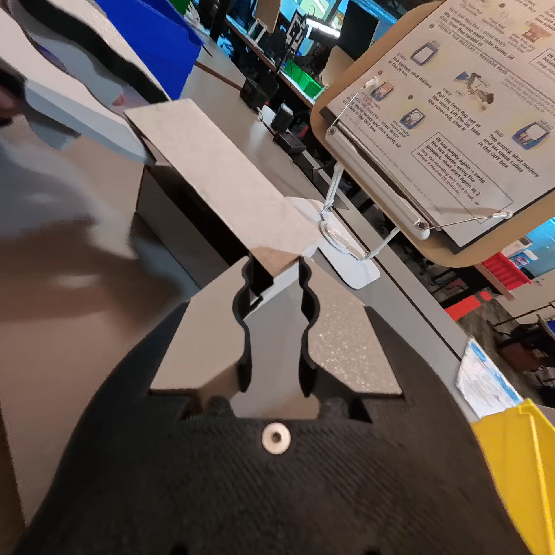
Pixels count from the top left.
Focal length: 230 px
| point (x=179, y=175) z distance from camera (cm) | 20 |
| proximity winner point (x=179, y=162) vs point (x=402, y=19) | point (x=179, y=162) |
| more distant of point (x=52, y=359) / point (x=117, y=155) | point (x=117, y=155) |
| farther one between point (x=286, y=246) and point (x=145, y=360) | point (x=286, y=246) |
| point (x=286, y=246) / point (x=179, y=162) distance (cm) | 9 |
